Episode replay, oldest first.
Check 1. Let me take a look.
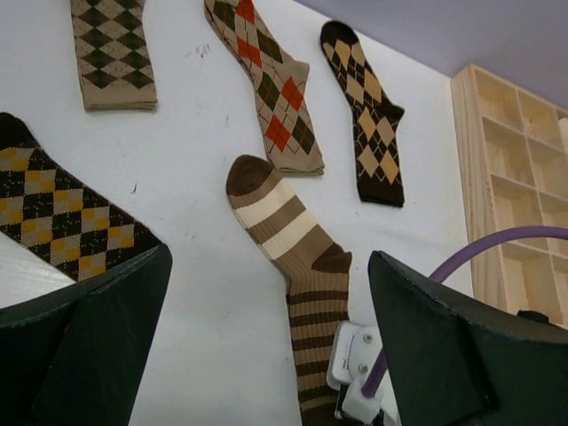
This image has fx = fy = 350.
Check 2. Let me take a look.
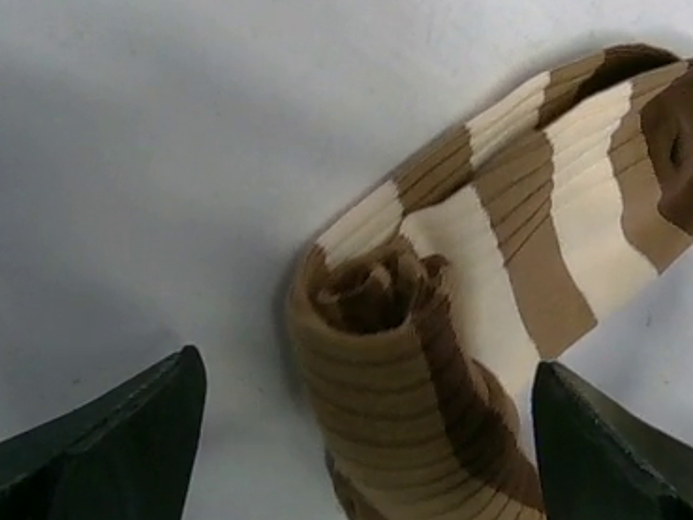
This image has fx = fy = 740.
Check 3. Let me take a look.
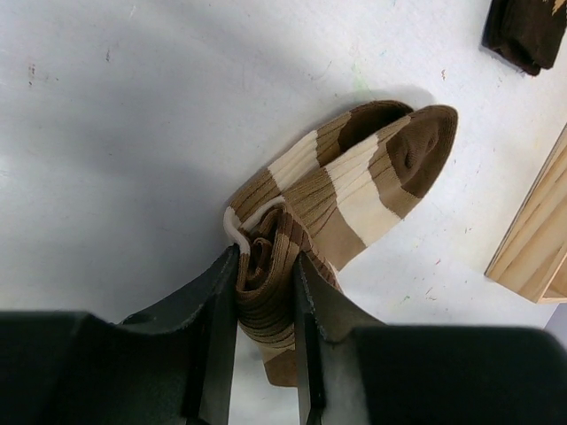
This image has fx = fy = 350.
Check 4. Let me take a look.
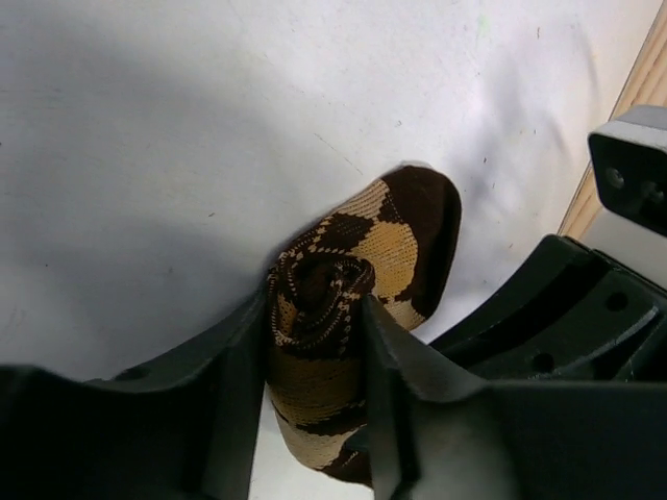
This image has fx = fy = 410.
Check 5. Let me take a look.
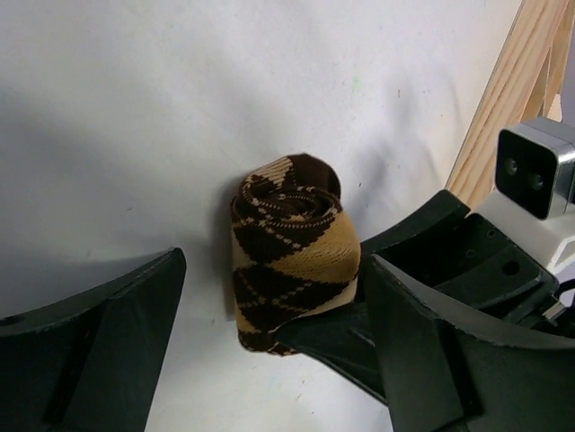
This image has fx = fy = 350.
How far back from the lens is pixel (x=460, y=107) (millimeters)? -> about 380 mm
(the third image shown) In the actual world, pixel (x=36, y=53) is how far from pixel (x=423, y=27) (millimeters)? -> about 162 mm
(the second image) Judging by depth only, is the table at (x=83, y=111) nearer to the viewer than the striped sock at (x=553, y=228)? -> yes
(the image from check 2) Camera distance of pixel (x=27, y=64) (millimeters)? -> about 130 mm
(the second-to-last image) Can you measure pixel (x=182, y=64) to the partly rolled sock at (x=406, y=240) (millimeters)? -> about 109 mm
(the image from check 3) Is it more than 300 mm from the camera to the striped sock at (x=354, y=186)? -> no
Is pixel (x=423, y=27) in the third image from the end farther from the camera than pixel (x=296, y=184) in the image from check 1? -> no
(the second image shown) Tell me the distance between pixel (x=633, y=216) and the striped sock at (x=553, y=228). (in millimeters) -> about 35 mm
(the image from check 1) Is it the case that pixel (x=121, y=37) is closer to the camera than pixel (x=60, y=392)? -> no
